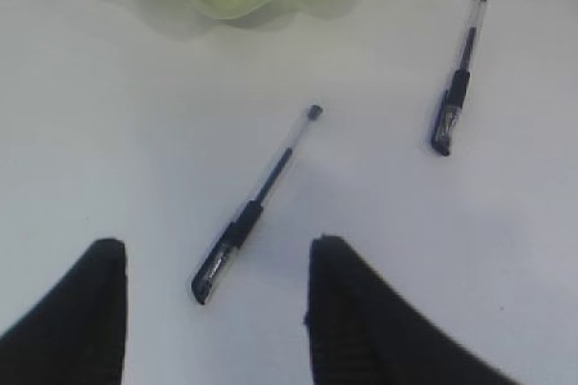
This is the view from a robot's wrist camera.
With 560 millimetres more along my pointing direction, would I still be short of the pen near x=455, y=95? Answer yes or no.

No.

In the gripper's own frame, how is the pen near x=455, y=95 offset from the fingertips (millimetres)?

163 right, 67 down and 303 forward

